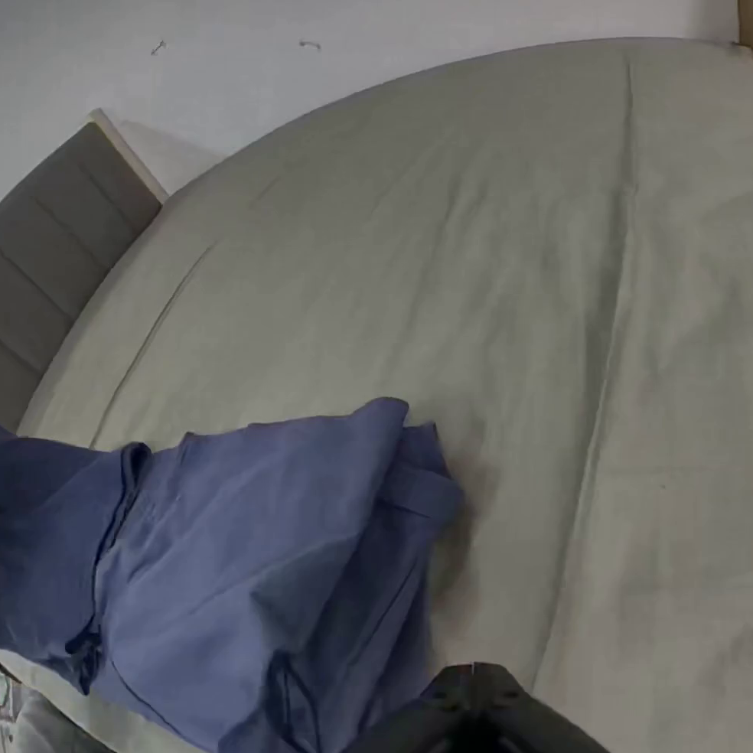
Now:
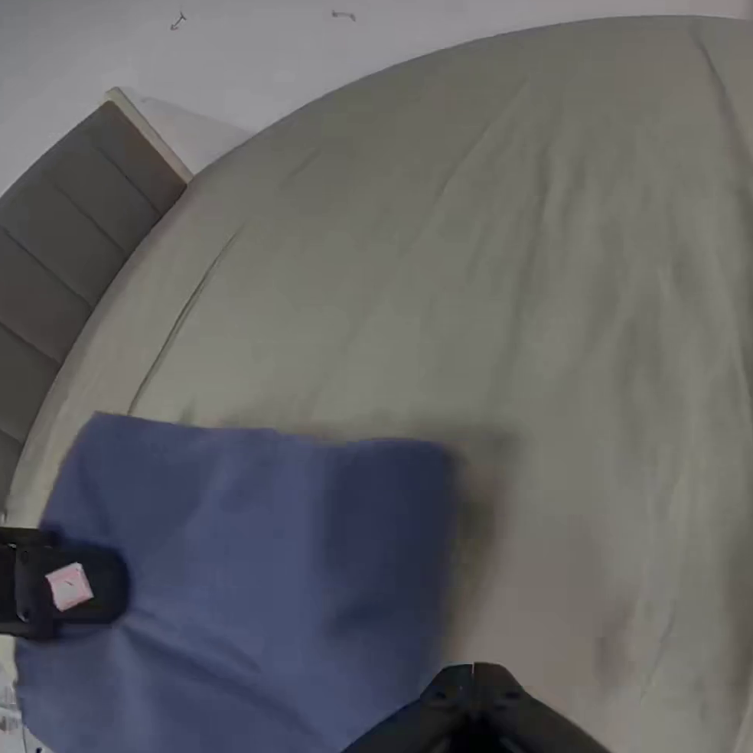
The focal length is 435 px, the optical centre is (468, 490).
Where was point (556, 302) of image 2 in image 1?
[443, 295]
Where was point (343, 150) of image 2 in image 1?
[300, 175]
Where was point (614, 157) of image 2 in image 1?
[514, 173]
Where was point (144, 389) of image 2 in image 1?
[123, 387]
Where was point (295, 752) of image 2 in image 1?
[225, 649]
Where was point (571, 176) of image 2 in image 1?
[475, 193]
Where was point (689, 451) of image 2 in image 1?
[530, 394]
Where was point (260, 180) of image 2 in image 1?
[228, 203]
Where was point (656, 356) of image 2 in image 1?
[513, 328]
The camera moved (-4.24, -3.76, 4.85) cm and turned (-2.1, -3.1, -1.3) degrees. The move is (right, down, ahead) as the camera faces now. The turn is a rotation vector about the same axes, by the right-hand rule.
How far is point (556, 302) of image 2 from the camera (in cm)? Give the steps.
Match in image 1: (443, 295)
Lens distortion: too large to triangulate
Depth by eye: about 19.7 cm
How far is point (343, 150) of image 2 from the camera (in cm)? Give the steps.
Match in image 1: (300, 175)
Lens distortion: too large to triangulate
Depth by eye: about 39.6 cm
